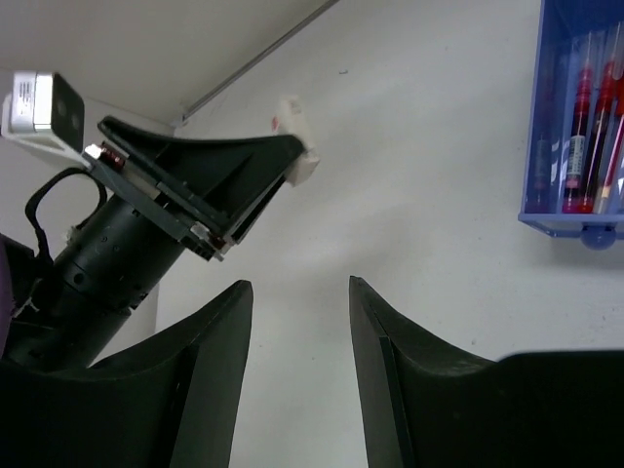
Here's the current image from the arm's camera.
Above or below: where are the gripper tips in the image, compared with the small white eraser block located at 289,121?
The gripper tips appear below the small white eraser block located at 289,121 in the image.

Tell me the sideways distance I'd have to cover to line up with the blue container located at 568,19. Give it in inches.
7.7 inches right.

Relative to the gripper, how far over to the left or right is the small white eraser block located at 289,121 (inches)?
It comes to 0.4 inches left.

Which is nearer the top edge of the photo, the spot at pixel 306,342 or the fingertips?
The fingertips are nearer the top of the photo than the spot at pixel 306,342.

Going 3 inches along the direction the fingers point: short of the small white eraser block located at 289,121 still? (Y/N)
Y

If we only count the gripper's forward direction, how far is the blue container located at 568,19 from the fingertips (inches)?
Approx. 8.8 inches.

